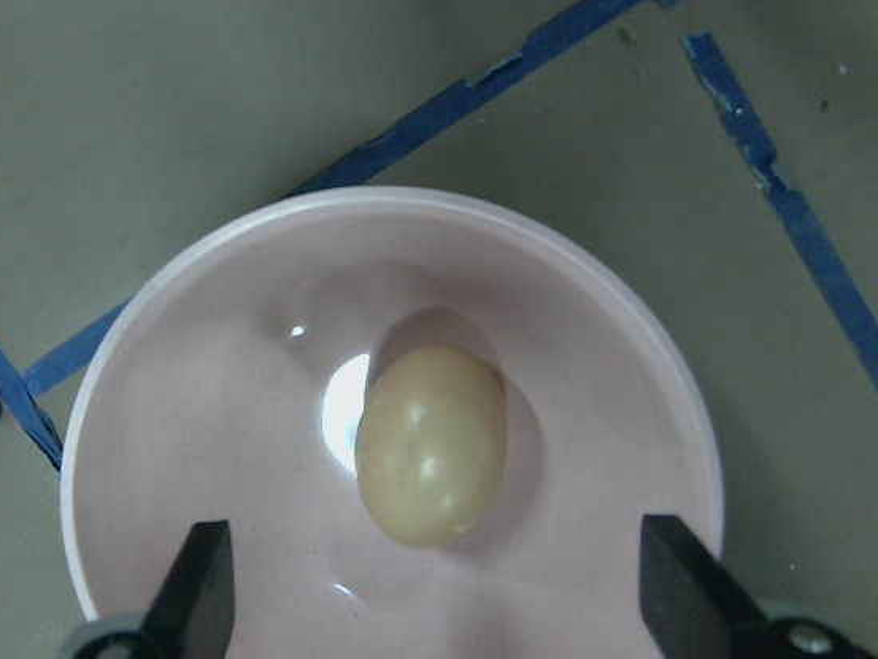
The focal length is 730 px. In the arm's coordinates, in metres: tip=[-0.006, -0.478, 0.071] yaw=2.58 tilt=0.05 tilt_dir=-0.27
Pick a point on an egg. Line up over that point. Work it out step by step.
Egg: pixel (431, 435)
Where the gripper would land: (428, 487)
Offset right in the image ≈ 0.001 m
Offset up in the image ≈ 0.014 m
Image right, in the arm's axes = (cos(yaw), sin(yaw)) = (cos(2.58), sin(2.58)) = (-0.846, 0.533)
Image up, in the arm's axes = (-sin(yaw), cos(yaw)) = (-0.533, -0.846)
Move = offset right · image right + offset up · image up = 0.001 · (-0.846, 0.533) + 0.014 · (-0.533, -0.846) = (-0.008, -0.011) m
New position = tip + move = (-0.006, -0.478) + (-0.008, -0.011) = (-0.014, -0.489) m
Distance to move = √((-0.008)² + (-0.011)²) = 0.014 m
Lined up already (within 0.02 m)? 0.014 < 0.02, so yes
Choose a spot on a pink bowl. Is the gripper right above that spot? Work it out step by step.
Pink bowl: pixel (219, 400)
Where the gripper would land: (428, 487)
Offset right in the image ≈ -0.059 m
Offset up in the image ≈ 0.017 m
Image right, in the arm's axes = (cos(yaw), sin(yaw)) = (cos(2.58), sin(2.58)) = (-0.846, 0.533)
Image up, in the arm's axes = (-sin(yaw), cos(yaw)) = (-0.533, -0.846)
Move = offset right · image right + offset up · image up = -0.059 · (-0.846, 0.533) + 0.017 · (-0.533, -0.846) = (0.041, -0.046) m
New position = tip + move = (-0.006, -0.478) + (0.041, -0.046) = (0.035, -0.524) m
Distance to move = √(0.041² + (-0.046)²) = 0.062 m
Lined up (within 0.02 m)? 0.062 ≥ 0.02, so no
